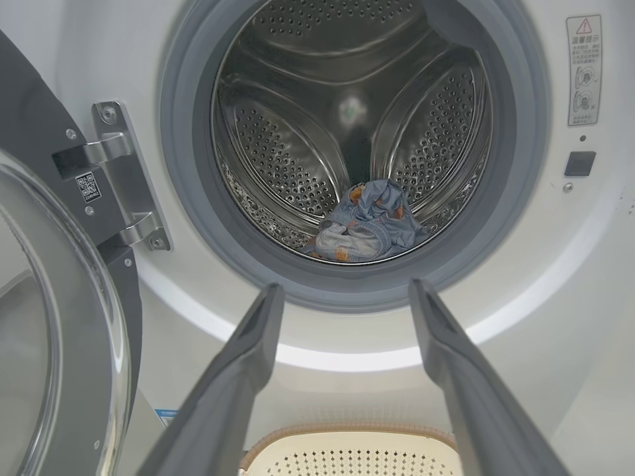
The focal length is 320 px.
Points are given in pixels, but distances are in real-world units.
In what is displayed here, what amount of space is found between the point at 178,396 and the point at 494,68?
1.679ft

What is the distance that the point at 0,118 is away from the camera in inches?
7.23

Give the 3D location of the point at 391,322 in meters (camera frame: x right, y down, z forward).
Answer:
(0.082, 0.094, 0.349)

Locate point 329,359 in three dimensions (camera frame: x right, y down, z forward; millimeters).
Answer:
(14, 144, 375)

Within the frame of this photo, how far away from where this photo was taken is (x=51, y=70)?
0.772ft

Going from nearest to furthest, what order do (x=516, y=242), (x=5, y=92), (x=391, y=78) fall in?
(x=5, y=92), (x=516, y=242), (x=391, y=78)

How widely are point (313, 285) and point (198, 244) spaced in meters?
0.12

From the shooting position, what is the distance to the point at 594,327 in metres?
0.31

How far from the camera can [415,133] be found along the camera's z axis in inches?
20.94

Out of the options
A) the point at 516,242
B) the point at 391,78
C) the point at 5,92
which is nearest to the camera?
the point at 5,92

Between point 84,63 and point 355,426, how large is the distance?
0.45 m

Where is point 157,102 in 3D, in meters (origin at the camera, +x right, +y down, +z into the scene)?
(-0.118, -0.101, 0.250)

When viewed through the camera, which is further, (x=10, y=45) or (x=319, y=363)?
(x=319, y=363)

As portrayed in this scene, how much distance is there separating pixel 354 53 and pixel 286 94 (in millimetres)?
125

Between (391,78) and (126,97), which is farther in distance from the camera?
(391,78)

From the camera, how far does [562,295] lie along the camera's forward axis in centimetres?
28.6

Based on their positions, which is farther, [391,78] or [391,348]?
[391,78]

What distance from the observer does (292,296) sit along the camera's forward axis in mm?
340

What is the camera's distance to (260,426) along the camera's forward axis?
0.41 m

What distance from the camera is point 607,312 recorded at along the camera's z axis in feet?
0.97

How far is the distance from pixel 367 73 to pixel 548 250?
1.205ft

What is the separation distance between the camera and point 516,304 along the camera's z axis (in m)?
0.30

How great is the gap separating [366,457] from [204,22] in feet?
1.65
